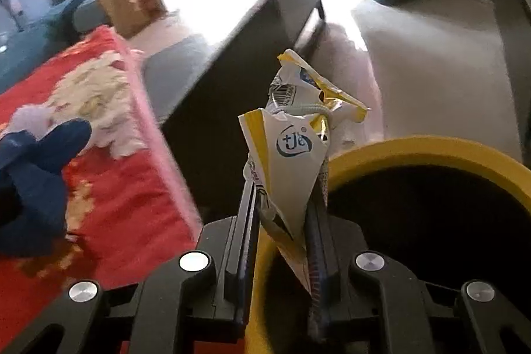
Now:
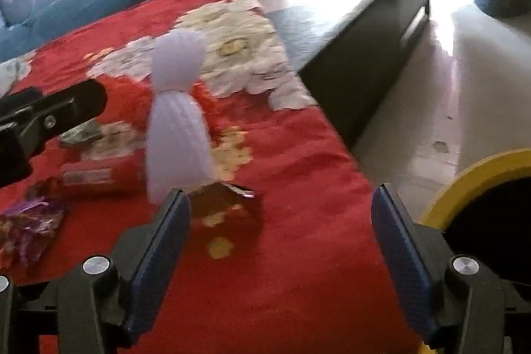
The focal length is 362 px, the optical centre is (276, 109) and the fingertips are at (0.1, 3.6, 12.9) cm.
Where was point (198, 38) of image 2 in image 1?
[36, 112]
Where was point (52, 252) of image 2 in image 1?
out of view
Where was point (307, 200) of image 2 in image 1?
[126, 237]
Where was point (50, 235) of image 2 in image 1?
out of view
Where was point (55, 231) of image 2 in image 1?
out of view
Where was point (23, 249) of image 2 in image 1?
out of view
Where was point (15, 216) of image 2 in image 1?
out of view
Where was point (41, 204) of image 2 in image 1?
out of view
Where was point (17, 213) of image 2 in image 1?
out of view
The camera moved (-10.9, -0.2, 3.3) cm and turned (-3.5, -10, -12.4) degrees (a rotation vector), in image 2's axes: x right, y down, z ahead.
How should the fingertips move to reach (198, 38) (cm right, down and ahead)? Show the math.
Same point in image 1: (36, 112)
Lens distortion: too large to triangulate
Depth ≈ 30.0 cm
Right of the camera ≈ -6.7 cm
Down from the camera ≈ -6.1 cm
From the fingertips = (right, down, depth) - fingertips = (-6.7, -6.1, 30.0) - (0.1, 3.6, 12.9) = (-6.8, -9.7, 17.1) cm
Would closing now pinch that exact spot? no
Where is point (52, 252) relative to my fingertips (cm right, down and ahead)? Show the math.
Same point in image 1: out of view, so can't triangulate
Depth ≈ 24.5 cm
Right of the camera ≈ -19.1 cm
Down from the camera ≈ 12.2 cm
From the fingertips = (right, down, depth) - fingertips = (-19.1, 12.2, 24.5) - (0.1, 3.6, 12.9) = (-19.2, 8.6, 11.6) cm
Would closing now pinch that exact spot? no
